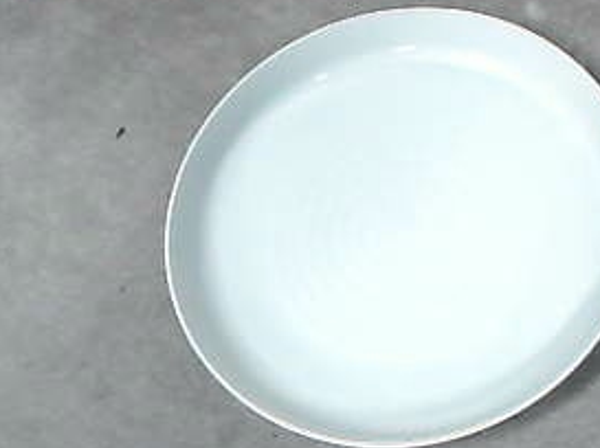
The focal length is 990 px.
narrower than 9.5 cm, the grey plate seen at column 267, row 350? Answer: No.
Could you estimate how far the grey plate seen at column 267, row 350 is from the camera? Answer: About 38.7 cm.
